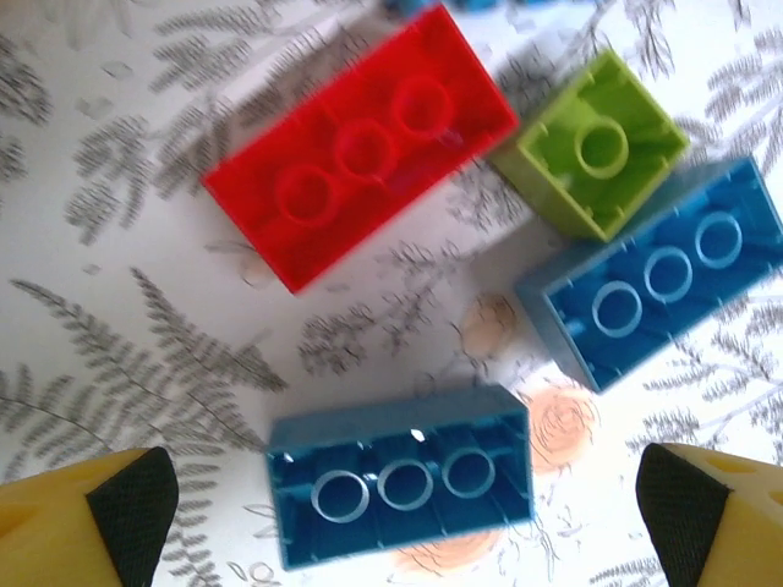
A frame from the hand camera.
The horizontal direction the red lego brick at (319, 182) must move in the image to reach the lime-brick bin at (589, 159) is right.
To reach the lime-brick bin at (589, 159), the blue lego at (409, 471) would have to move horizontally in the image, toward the right.
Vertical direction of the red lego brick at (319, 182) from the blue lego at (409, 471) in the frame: up
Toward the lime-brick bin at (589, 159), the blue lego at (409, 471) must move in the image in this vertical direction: up.
